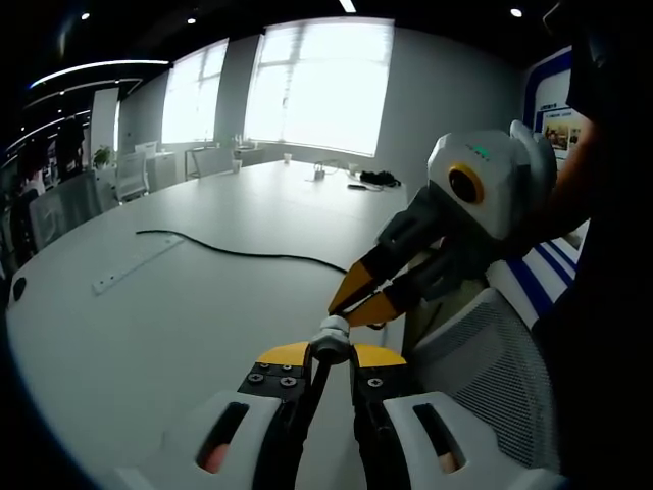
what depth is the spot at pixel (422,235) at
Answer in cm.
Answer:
16.0
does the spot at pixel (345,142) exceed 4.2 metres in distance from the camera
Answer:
No.
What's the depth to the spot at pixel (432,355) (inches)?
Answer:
10.9
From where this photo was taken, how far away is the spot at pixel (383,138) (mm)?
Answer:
2105
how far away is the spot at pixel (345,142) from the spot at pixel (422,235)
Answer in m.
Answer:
2.518
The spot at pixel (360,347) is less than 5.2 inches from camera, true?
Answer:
Yes.
